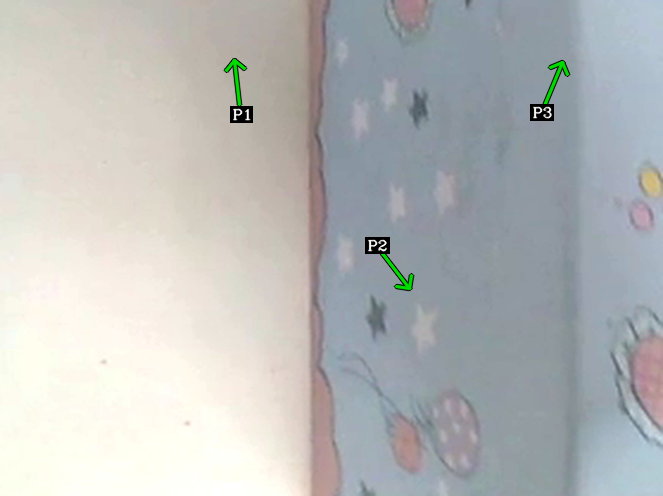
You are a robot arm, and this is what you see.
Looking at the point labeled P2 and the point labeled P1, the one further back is the point labeled P1.
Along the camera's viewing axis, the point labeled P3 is 0.100 metres out.
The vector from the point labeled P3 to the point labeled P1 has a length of 0.075 metres.
